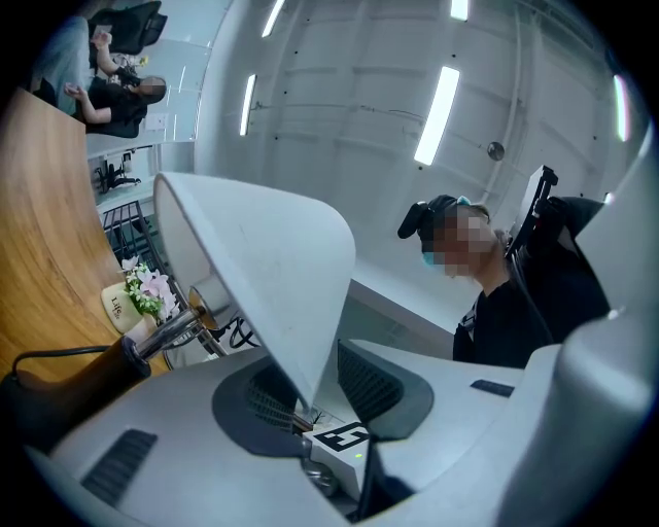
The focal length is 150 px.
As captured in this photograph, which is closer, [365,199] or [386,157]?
[386,157]

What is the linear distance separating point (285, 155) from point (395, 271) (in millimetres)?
2918

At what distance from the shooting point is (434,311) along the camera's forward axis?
56.99 inches

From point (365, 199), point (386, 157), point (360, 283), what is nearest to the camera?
point (360, 283)

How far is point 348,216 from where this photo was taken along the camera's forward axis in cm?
265.2

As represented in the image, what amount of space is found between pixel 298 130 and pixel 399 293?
10.438 ft

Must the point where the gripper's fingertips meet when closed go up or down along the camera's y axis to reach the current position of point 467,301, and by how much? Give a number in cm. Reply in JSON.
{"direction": "down", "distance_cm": 45.8}

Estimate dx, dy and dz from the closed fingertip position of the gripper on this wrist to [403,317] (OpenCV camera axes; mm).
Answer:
(730, 483, 1293)

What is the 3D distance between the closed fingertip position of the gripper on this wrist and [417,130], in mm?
2637

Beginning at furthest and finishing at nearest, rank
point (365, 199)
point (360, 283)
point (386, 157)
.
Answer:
point (365, 199) → point (386, 157) → point (360, 283)

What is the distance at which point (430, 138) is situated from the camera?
1045 millimetres

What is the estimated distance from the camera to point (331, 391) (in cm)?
389.2

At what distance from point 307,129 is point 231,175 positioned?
224.2 cm

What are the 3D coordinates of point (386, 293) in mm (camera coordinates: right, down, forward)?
(578, 304, 1473)

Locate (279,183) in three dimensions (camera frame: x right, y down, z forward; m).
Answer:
(-1.031, -1.688, 2.999)

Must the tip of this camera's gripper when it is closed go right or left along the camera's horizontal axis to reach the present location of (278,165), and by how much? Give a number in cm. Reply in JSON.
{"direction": "left", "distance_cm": 103.5}

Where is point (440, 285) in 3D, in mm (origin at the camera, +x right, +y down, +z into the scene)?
(1498, 300, 1812)

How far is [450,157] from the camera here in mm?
1509

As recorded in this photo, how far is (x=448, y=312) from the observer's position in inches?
58.96

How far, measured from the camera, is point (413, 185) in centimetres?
194.3

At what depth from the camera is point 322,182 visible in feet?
8.568

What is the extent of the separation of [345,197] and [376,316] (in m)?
2.224

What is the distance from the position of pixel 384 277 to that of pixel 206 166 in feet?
13.401

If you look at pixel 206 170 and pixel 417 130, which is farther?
pixel 206 170

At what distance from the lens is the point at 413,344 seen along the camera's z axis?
2.662 m

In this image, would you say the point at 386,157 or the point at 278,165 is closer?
the point at 386,157

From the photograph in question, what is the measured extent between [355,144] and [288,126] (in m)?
1.443
